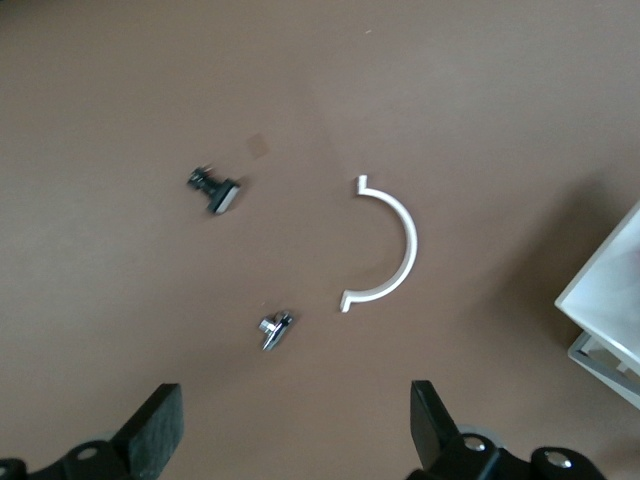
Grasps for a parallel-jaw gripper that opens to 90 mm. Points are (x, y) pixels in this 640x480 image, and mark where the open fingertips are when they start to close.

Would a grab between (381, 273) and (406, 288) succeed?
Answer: Yes

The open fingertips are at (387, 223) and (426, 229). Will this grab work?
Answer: Yes

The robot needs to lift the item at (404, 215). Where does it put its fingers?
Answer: [[398, 249], [420, 252]]

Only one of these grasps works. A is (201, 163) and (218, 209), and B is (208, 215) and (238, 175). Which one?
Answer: B

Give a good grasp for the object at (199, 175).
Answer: [[197, 159], [229, 217]]

